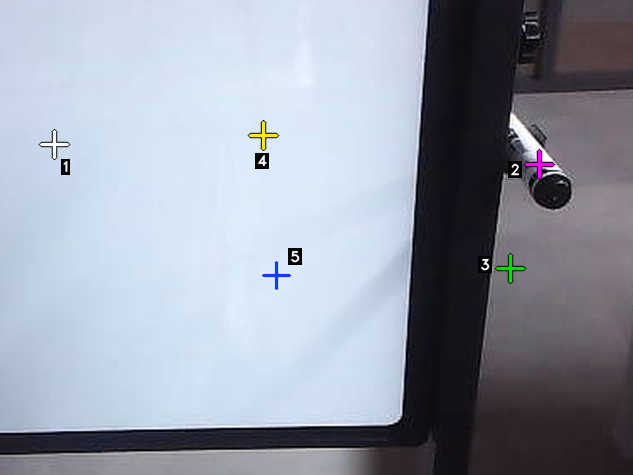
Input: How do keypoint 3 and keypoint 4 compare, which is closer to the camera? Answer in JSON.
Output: {"value": "keypoint 4"}
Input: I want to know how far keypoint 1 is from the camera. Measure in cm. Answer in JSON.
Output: {"value_cm": 36.6}
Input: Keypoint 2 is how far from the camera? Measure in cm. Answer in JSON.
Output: {"value_cm": 36.7}
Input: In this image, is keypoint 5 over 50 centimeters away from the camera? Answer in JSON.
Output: {"value": false}
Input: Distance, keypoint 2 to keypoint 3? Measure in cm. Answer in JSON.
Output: {"value_cm": 170.7}
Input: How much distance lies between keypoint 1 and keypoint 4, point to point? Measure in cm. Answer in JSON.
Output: {"value_cm": 10.2}
